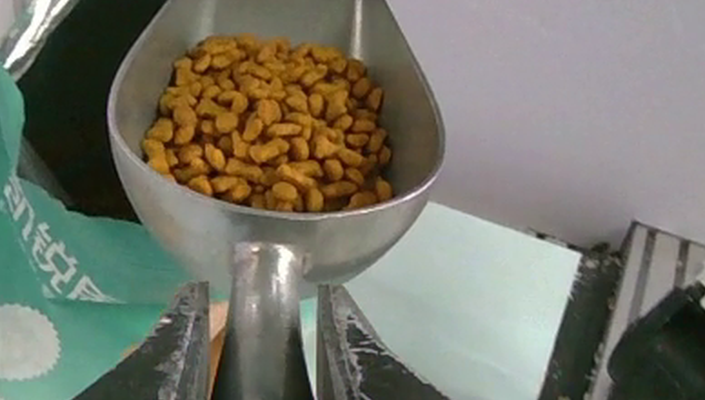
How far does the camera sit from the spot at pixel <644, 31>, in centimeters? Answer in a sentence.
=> The camera is separated from the spot at pixel <644, 31> by 68.5cm.
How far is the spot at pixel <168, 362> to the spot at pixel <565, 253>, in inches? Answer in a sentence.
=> Going straight from the spot at pixel <168, 362> to the spot at pixel <565, 253> covers 25.9in.
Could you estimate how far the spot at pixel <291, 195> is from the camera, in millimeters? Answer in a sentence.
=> In this image, the depth of the spot at pixel <291, 195> is roughly 188mm.
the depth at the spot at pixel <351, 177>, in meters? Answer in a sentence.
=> In this image, the depth of the spot at pixel <351, 177> is roughly 0.199m.
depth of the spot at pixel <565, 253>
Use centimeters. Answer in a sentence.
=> The spot at pixel <565, 253> has a depth from the camera of 72.2cm.
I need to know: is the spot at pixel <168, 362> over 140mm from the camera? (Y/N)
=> N
